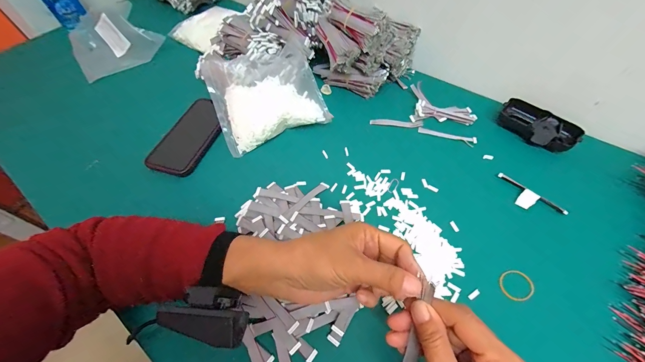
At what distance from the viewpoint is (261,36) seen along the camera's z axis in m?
0.440

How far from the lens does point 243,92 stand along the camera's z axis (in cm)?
44.7

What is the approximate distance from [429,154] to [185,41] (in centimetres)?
58.6

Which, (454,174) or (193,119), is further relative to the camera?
(193,119)

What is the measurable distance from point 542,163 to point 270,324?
0.427 metres

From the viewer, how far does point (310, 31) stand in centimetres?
48.2

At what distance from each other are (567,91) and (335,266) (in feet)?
1.794

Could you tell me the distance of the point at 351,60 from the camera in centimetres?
45.4

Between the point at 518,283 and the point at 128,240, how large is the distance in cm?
41.7

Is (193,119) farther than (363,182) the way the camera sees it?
Yes

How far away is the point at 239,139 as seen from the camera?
0.431 metres

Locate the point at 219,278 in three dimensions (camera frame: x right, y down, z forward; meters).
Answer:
(-0.088, 0.084, 0.238)

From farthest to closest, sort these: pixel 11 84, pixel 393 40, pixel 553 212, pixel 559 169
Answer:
pixel 11 84 > pixel 393 40 > pixel 559 169 > pixel 553 212

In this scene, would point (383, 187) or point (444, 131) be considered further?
point (444, 131)

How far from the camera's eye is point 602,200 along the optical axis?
0.362m

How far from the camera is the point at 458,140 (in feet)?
1.434

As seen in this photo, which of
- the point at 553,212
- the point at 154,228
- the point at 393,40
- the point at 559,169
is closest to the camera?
the point at 154,228

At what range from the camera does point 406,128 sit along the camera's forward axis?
18.02 inches

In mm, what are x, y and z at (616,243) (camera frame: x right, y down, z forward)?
(351, 75, 330)

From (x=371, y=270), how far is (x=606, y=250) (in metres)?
0.321

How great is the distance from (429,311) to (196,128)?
702 mm

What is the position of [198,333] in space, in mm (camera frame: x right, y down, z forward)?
(-100, 123, 222)

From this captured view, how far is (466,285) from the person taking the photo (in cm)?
31.5
